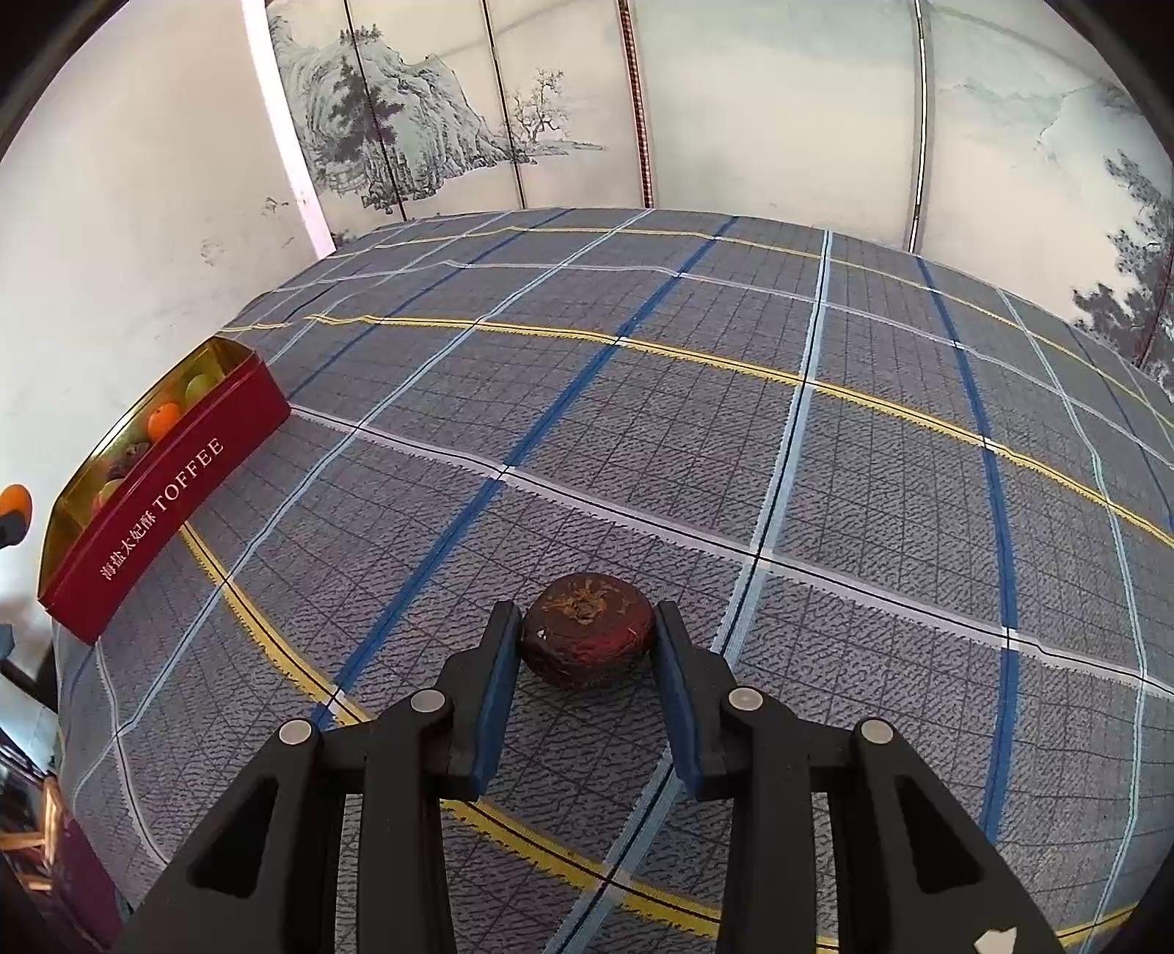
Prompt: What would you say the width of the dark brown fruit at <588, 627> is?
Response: 2.9 cm

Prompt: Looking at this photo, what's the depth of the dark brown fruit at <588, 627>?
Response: 10.2 cm

